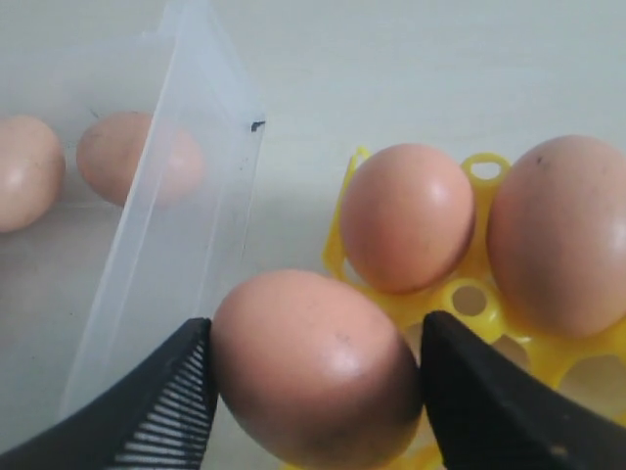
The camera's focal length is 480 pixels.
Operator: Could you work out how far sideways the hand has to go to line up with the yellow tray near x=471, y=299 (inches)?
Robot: right by 2 inches
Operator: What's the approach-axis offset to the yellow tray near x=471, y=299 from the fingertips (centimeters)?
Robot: 2 centimeters
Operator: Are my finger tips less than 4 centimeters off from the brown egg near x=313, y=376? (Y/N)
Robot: Y
